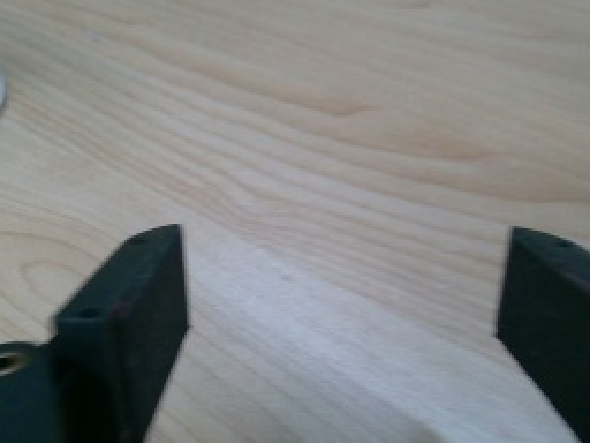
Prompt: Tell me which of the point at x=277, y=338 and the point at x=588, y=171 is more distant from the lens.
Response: Comparing the point at x=277, y=338 with the point at x=588, y=171, the object at greater depth is the point at x=588, y=171.

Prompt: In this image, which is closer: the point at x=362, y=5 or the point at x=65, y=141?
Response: Of the point at x=362, y=5 and the point at x=65, y=141, nearest the camera position is the point at x=65, y=141.

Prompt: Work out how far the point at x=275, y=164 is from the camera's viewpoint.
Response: The point at x=275, y=164 has a depth from the camera of 0.184 m.

